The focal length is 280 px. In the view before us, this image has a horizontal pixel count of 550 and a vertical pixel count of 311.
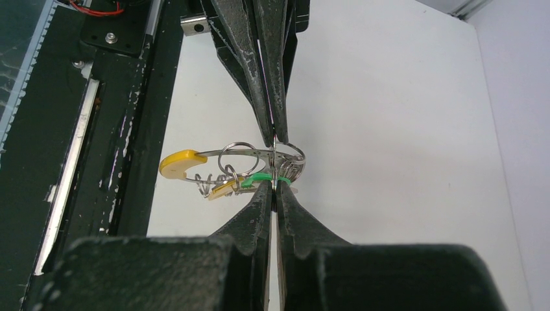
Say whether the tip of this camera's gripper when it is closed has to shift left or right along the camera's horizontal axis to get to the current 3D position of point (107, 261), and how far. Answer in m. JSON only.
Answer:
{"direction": "left", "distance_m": 0.018}

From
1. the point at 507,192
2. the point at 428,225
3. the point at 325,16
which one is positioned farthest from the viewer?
the point at 507,192

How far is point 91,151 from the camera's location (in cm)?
33.0

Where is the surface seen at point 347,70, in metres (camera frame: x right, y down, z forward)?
(0.131, -0.160, 0.522)

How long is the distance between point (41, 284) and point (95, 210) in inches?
3.27

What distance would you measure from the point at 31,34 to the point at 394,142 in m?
0.563

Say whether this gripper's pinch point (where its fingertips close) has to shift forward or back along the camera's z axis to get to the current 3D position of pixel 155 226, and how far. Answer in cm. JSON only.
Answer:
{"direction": "forward", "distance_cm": 18.8}

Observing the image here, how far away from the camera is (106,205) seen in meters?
0.321

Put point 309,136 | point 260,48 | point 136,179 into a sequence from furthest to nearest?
point 309,136, point 136,179, point 260,48

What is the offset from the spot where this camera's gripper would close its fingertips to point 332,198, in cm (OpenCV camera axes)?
(8.8, 5.0, 28.9)

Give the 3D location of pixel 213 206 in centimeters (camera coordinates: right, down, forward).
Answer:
(-8.5, 6.7, 36.9)

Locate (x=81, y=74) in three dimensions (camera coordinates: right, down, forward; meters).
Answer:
(-0.246, -0.102, 0.346)

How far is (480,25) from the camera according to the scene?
28.44 inches

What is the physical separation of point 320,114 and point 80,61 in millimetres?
349

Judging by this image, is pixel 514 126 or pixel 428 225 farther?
pixel 514 126

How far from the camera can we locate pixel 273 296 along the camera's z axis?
0.270 feet

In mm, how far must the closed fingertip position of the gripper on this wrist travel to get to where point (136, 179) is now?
263

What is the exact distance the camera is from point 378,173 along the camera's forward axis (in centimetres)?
48.5

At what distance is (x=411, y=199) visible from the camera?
1.631 feet

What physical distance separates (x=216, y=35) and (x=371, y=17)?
53.0cm

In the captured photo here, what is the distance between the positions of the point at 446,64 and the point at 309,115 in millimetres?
410

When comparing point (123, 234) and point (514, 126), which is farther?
point (514, 126)

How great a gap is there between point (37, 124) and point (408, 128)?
57.6cm

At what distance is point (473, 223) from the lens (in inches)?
21.27

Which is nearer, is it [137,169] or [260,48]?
[260,48]

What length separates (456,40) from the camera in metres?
0.685

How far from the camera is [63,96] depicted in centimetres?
33.3
